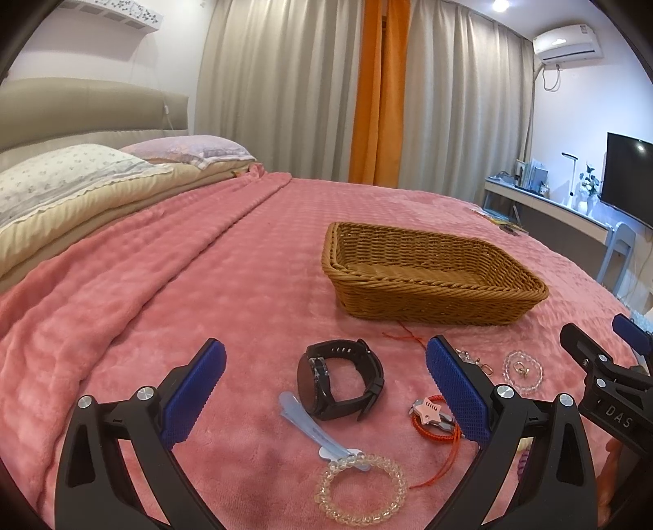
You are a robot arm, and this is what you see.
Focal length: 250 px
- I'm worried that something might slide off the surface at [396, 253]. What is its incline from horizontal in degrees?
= 64
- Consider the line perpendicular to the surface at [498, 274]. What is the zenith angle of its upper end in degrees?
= 72
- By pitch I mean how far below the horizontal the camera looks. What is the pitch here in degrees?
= 25
